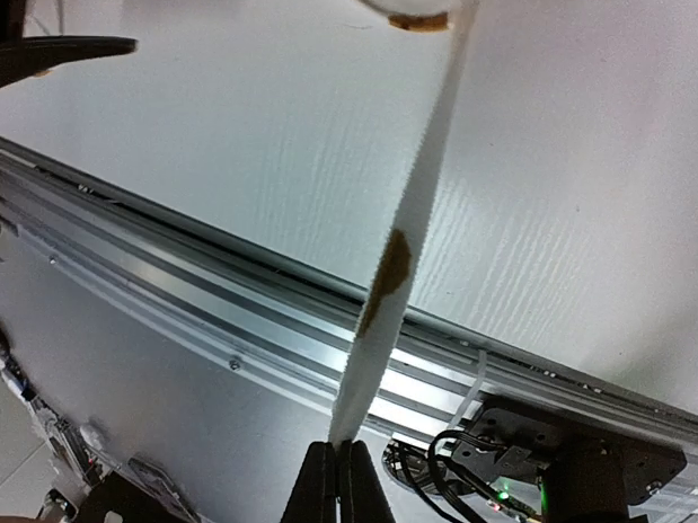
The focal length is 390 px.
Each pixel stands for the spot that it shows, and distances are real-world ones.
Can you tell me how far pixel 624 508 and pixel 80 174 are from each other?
497 millimetres

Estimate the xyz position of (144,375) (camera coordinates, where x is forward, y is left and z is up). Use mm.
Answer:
(362, 217, -122)

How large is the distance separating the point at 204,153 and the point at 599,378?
310mm

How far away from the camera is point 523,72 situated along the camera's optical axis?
16.4 cm

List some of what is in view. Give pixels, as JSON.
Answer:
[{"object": "tie string", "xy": [397, 262]}]

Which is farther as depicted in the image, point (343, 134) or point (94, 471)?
point (94, 471)

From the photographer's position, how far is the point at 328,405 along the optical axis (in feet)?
0.932

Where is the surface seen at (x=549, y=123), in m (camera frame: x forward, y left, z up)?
(0.171, -0.102, 0.070)

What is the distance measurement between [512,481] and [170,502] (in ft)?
1.813

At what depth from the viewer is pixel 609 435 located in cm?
21.5

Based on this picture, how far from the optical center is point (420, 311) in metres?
0.242

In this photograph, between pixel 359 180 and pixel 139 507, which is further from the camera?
pixel 139 507

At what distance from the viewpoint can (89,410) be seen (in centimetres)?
48.7

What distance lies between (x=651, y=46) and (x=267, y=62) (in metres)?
0.211

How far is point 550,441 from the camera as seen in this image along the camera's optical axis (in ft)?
0.744

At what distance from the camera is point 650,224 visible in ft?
0.563

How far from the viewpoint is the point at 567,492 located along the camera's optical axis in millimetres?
189

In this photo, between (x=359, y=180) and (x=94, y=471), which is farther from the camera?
(x=94, y=471)
